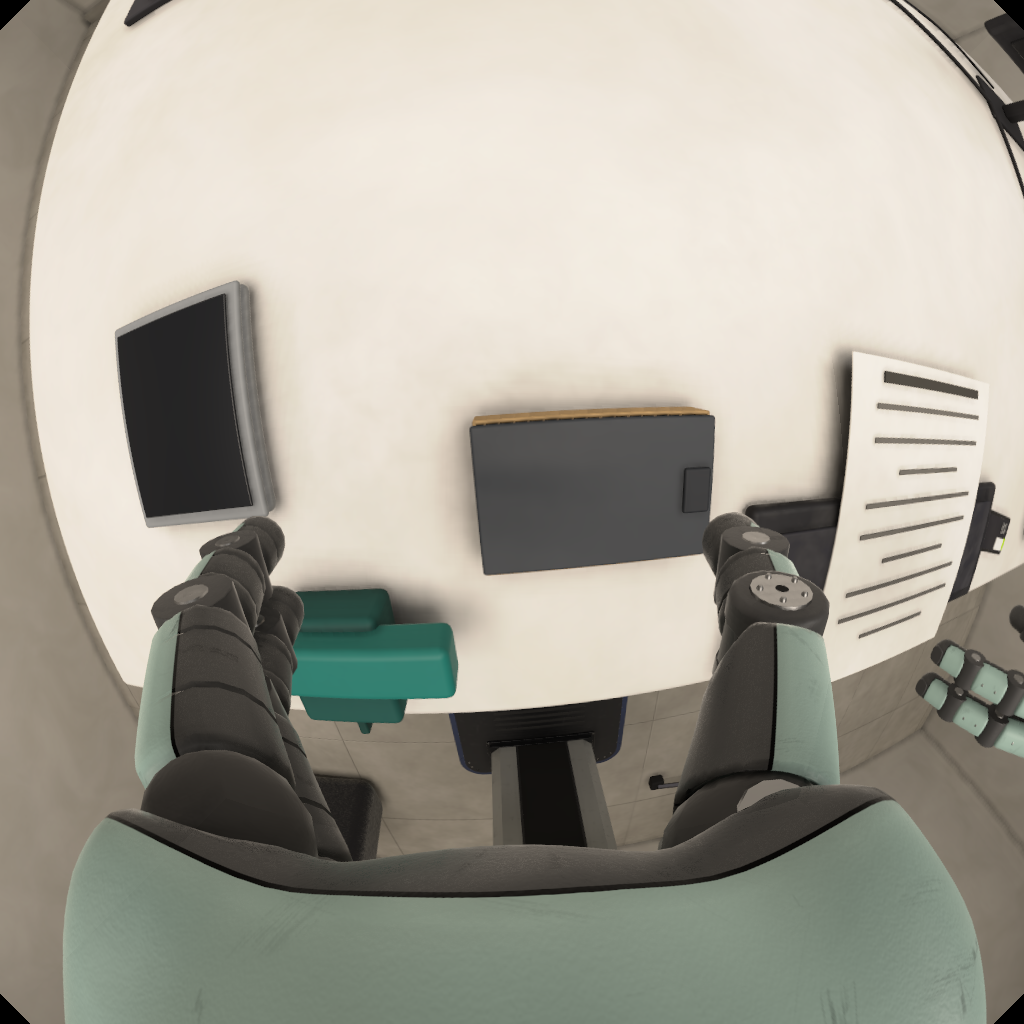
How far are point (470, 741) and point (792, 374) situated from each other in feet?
3.729

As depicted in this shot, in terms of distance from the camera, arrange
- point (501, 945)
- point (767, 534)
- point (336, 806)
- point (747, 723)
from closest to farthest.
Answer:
point (501, 945) < point (747, 723) < point (767, 534) < point (336, 806)

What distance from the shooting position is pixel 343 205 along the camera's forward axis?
0.852ft

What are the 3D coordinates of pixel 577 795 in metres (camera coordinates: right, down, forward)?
(0.161, 0.698, 0.874)

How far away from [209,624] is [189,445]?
1.035ft

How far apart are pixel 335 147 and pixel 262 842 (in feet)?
1.372

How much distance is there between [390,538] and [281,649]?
9.24 inches

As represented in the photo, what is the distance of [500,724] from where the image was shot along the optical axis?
3.424ft

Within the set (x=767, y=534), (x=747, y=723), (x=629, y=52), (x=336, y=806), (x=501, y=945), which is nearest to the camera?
(x=501, y=945)

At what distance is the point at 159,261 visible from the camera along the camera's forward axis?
0.830ft

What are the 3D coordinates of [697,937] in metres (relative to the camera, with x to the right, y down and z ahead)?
(0.013, 0.029, 0.016)

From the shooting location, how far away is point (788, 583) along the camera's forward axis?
89 mm

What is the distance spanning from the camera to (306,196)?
25.3 centimetres

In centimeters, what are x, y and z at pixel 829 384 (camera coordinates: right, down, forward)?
(31.2, -12.5, 32.1)

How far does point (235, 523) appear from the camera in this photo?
0.340 m

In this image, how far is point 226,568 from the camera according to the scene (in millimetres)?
96

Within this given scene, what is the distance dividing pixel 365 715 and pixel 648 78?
64.3 cm

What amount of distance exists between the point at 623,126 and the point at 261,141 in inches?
12.57

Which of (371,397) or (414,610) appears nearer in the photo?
(371,397)

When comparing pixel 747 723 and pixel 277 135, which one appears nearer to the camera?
pixel 747 723

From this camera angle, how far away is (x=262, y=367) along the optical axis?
0.298m

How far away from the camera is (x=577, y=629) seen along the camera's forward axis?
389mm

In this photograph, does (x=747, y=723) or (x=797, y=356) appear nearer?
(x=747, y=723)
